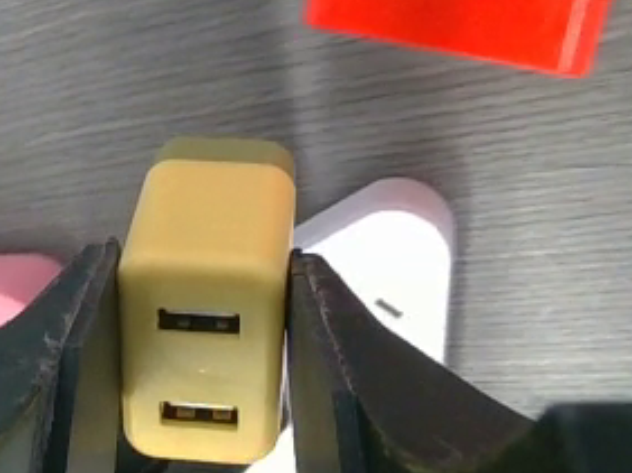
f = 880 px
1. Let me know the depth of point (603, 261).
About 23.8 centimetres.
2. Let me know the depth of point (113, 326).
About 12.2 centimetres.
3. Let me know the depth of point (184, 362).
About 13.4 centimetres.
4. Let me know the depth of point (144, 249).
About 13.1 centimetres.
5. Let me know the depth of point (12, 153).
About 28.9 centimetres.
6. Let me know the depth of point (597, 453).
About 3.6 centimetres.
